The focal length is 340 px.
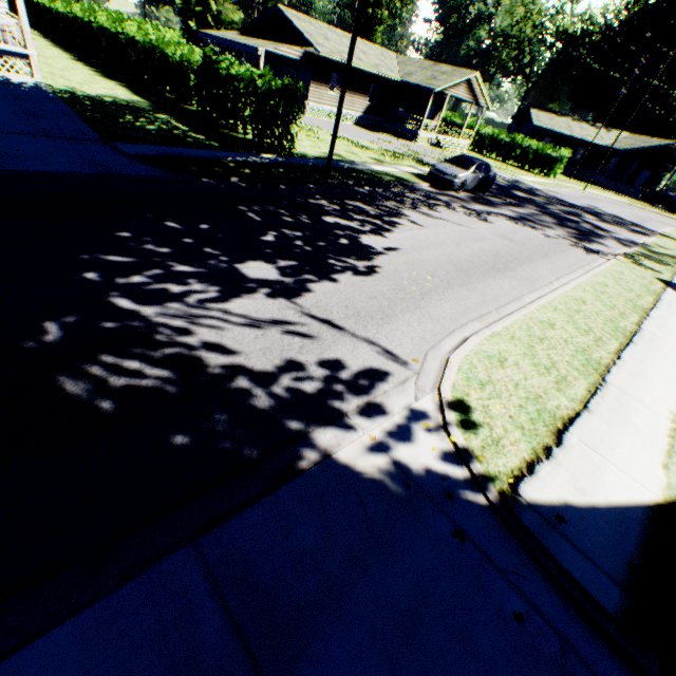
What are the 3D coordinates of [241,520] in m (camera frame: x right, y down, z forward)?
(-0.89, 1.67, 3.10)

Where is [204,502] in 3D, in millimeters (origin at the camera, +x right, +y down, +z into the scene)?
(-1243, 1528, 3145)

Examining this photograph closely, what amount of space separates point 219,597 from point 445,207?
15601 millimetres

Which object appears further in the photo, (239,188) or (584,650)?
(239,188)

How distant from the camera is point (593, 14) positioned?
4634cm

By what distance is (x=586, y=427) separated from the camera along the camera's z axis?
5.19m

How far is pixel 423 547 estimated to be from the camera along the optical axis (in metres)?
3.26

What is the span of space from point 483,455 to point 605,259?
48.7ft

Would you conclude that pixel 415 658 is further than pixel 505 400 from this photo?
No

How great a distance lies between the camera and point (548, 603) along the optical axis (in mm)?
3133

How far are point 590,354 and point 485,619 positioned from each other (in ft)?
20.2

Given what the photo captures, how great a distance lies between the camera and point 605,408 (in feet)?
18.7

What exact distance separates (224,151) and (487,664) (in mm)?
15423

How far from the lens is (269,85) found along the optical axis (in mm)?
13617

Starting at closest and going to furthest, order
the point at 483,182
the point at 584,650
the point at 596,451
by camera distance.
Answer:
1. the point at 584,650
2. the point at 596,451
3. the point at 483,182

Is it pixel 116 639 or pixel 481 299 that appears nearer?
pixel 116 639

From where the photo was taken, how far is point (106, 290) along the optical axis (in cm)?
518

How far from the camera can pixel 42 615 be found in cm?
233

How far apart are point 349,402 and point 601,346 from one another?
6.43 meters

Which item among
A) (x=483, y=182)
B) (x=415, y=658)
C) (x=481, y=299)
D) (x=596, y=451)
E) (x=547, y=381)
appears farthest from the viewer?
(x=483, y=182)

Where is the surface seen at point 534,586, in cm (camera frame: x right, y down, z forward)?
(187, 236, 321)

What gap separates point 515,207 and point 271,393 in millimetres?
19924

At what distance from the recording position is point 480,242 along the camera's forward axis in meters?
12.0
